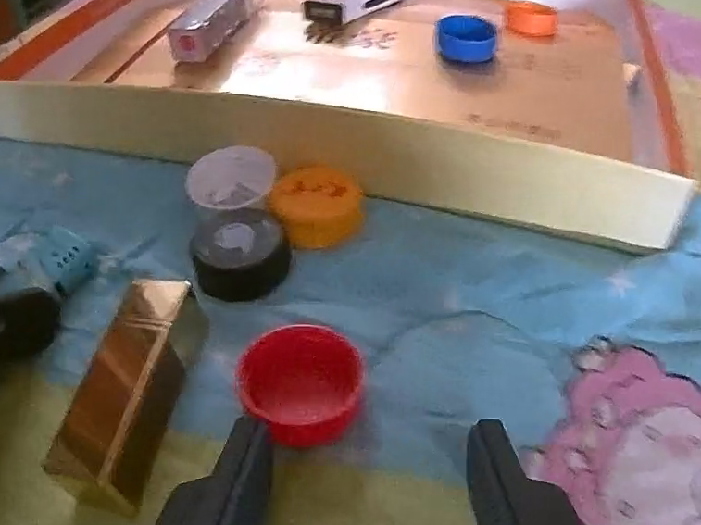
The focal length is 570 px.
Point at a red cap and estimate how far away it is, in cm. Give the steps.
Location: (302, 383)
Opposite edges: (300, 323), (300, 448)
Span in pixels = 448 - 323 = 125 px
Physical span ~ 3.0 cm
Depth = focal length * physical span / span in pixels = 570 * 3.0 / 125 = 13.7 cm
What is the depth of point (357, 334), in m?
0.154
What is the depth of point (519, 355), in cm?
14.9
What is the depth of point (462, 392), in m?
0.142
